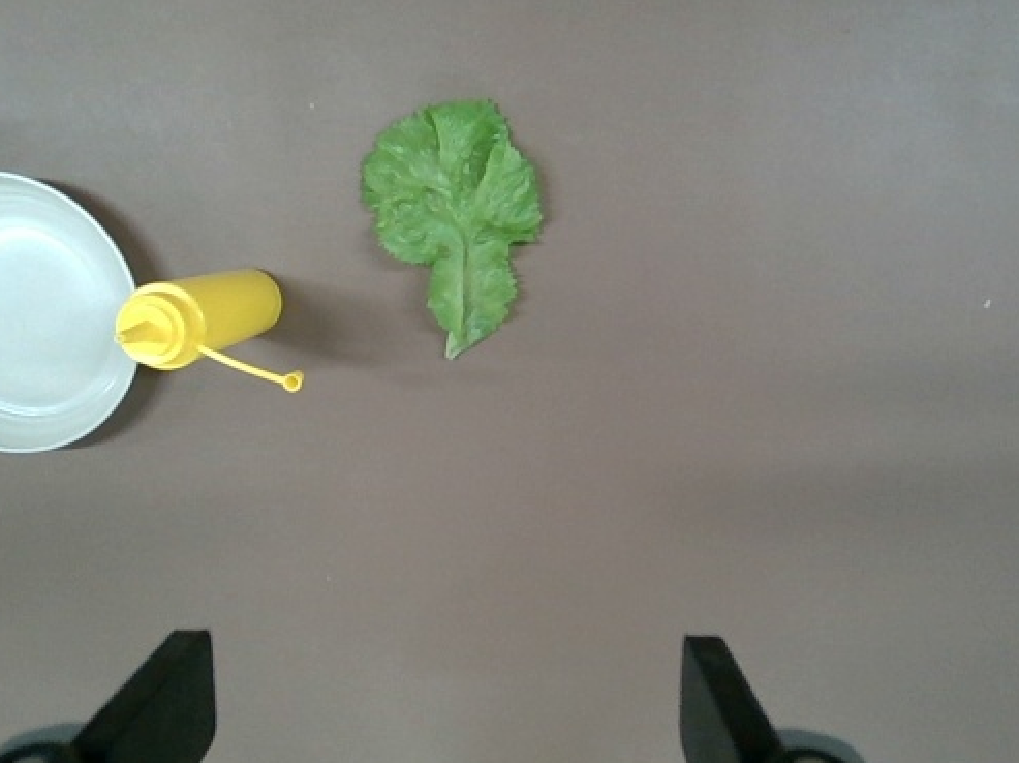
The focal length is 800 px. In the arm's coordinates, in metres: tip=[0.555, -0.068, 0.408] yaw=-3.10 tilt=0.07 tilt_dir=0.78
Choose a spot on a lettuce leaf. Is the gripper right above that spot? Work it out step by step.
Lettuce leaf: pixel (455, 211)
Where the gripper would land: (518, 351)
Offset right in the image ≈ -0.040 m
Offset up in the image ≈ 0.098 m
Image right, in the arm's axes = (cos(yaw), sin(yaw)) = (cos(-3.10), sin(-3.10)) = (-0.999, -0.042)
Image up, in the arm's axes = (-sin(yaw), cos(yaw)) = (0.042, -0.999)
Move = offset right × image right + offset up × image up = -0.040 × (-0.999, -0.042) + 0.098 × (0.042, -0.999) = (0.044, -0.096) m
Target = tip + move = (0.555, -0.068) + (0.044, -0.096) = (0.599, -0.164) m
Length of the move = √(0.044² + (-0.096)²) = 0.106 m
Lined up (within 0.02 m)? 0.106 ≥ 0.02, so no
